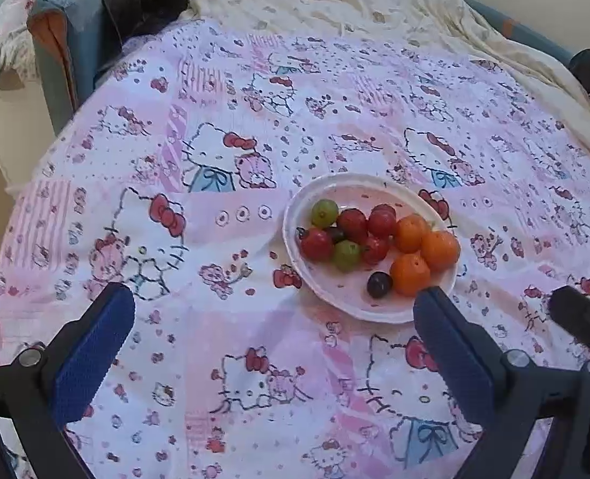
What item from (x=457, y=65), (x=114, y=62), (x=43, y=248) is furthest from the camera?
(x=457, y=65)

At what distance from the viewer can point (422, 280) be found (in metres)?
0.31

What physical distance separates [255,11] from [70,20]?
0.77 metres

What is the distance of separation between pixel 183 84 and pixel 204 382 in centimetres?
42.8

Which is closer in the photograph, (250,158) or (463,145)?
(250,158)

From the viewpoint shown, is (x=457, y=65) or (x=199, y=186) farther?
(x=457, y=65)

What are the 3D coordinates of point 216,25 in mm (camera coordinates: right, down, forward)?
(-197, -544, 703)

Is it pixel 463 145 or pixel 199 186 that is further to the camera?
pixel 463 145

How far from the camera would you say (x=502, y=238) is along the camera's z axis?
38.7 cm

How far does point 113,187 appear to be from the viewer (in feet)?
1.01

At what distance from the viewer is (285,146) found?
433 mm

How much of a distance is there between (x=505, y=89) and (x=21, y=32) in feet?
4.18

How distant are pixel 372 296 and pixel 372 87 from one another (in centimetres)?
44.1

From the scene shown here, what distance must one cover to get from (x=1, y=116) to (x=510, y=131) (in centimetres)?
119.7

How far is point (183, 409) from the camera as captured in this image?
0.22 metres

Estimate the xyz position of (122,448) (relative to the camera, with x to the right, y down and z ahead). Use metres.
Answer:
(-0.117, 0.156, 0.179)

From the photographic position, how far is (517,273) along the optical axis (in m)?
0.36

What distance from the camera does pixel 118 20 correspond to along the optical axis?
0.50 m

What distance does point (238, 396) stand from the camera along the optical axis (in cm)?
23.5

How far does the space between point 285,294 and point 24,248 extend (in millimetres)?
266

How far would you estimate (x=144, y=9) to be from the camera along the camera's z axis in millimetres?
769

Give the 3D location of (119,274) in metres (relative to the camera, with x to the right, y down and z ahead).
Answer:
(-0.163, 0.038, 0.279)

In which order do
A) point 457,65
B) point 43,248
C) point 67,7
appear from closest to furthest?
point 43,248
point 67,7
point 457,65
